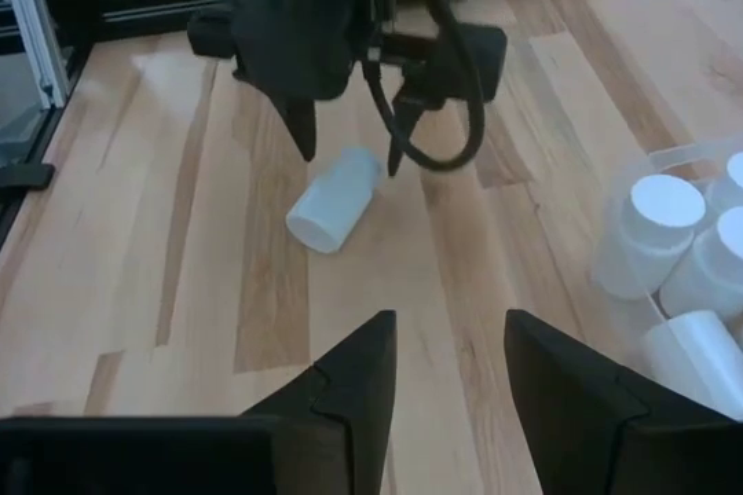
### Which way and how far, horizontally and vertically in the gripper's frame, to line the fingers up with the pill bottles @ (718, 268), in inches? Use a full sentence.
Move the gripper 5.6 in to the right and 1.1 in down.

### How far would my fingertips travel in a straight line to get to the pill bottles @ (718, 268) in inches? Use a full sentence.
From the end effector fingertips to the pill bottles @ (718, 268) it is 7.0 in.

